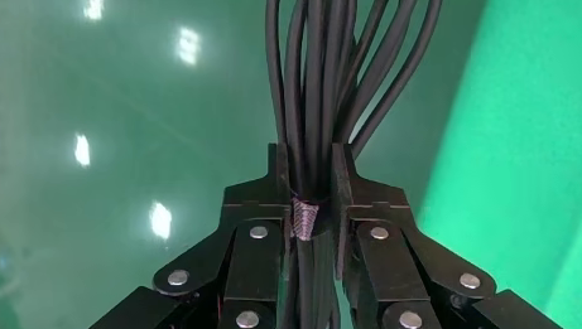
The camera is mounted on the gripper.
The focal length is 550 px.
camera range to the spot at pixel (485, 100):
41.6 centimetres
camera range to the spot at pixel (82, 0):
82.0 centimetres
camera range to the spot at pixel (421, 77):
44.9 centimetres
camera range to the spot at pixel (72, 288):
104.4 centimetres
